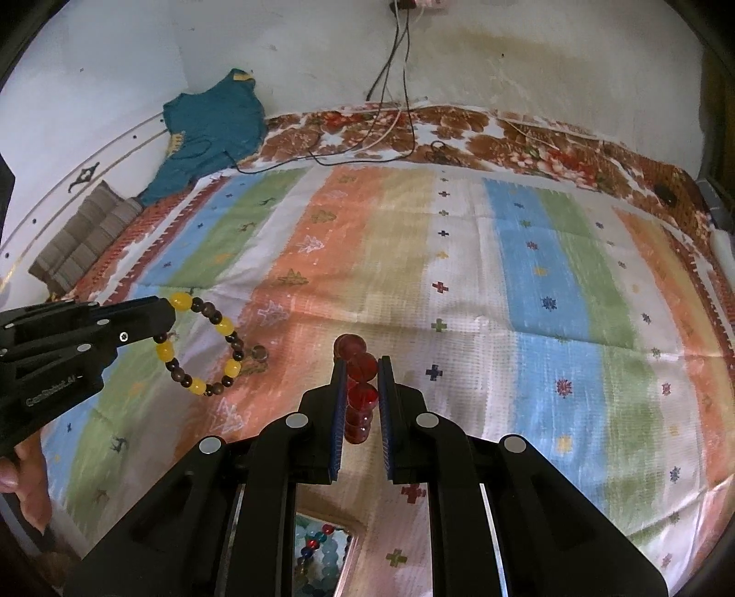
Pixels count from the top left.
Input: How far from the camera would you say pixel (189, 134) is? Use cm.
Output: 69.4 centimetres
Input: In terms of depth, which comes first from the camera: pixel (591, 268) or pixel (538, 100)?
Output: pixel (591, 268)
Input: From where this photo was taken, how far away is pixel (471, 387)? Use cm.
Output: 24.1 centimetres
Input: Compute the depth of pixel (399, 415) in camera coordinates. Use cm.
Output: 8.3 centimetres
